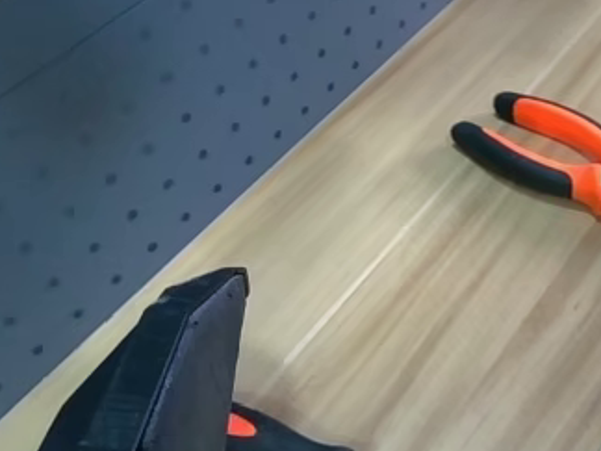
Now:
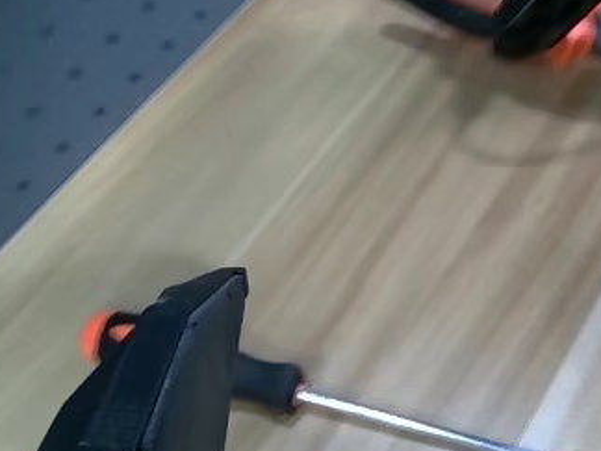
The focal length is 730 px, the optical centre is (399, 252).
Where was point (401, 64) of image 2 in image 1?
[455, 181]
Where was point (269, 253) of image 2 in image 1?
[328, 346]
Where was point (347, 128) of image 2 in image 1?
[404, 237]
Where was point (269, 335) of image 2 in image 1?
[324, 421]
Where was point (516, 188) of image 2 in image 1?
[557, 295]
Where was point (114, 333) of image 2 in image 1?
hidden
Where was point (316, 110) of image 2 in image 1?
[377, 219]
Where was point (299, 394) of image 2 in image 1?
out of view
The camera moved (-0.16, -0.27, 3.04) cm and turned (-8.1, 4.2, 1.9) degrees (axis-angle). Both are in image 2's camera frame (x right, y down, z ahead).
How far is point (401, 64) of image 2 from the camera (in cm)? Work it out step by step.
Match in image 1: (455, 181)
Lens distortion: small
With the camera's turn undone = (455, 181) rotated by (8.1, -4.2, -1.9) degrees = (398, 74)
Parallax in y = 74 - 64 = 10 px
Pixels from centre = 74 - 252 = -178 px
Depth = (focal length · move down - pixels from centre · move ahead) / parallax = (730 · (-0.27) - (-178) · 3.04) / 10 = (-197.1 - (-541.12)) / 10 = 344.02 / 10 = 34.4 cm
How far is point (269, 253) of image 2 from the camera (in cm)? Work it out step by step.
Match in image 1: (328, 346)
Lens distortion: small
With the camera's turn undone = (328, 346) rotated by (8.1, -4.2, -1.9) degrees = (276, 246)
Parallax in x = 276 - 269 = 7 px, too small to triangulate
Depth by eye ≈ 30.3 cm
